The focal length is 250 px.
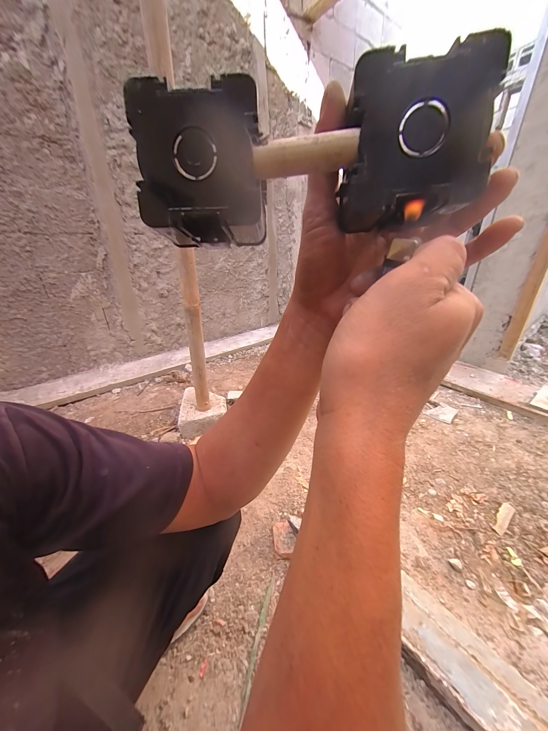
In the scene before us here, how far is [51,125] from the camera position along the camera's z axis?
3.859ft

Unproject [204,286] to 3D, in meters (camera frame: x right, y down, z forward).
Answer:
(-0.512, -0.581, 1.824)

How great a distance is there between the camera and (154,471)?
23.3cm

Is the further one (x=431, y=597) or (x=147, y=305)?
(x=147, y=305)

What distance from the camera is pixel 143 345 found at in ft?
5.567

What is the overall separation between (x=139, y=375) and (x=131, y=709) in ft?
4.723

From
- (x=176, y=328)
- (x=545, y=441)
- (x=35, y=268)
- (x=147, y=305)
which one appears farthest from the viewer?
(x=176, y=328)

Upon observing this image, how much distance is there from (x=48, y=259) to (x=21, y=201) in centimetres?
26.0

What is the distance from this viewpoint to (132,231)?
1.427 m

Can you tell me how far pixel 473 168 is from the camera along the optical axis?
122 mm

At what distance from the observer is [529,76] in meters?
0.982

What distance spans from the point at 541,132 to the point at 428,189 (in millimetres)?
1578

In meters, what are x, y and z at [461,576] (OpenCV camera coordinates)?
(0.432, 0.486, 0.571)

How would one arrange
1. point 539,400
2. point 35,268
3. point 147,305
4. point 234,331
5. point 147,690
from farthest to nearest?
1. point 234,331
2. point 147,305
3. point 35,268
4. point 539,400
5. point 147,690

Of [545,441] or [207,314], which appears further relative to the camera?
[207,314]

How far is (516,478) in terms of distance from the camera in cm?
82.4

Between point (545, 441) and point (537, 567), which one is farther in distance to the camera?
point (545, 441)

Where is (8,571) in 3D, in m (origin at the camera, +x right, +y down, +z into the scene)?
(-0.187, 0.145, 0.175)

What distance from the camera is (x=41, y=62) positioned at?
109.9cm

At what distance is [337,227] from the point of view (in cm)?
17.1

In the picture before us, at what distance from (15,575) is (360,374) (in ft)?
0.925

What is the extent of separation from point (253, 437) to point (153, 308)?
5.503 feet

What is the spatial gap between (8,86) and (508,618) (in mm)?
2481
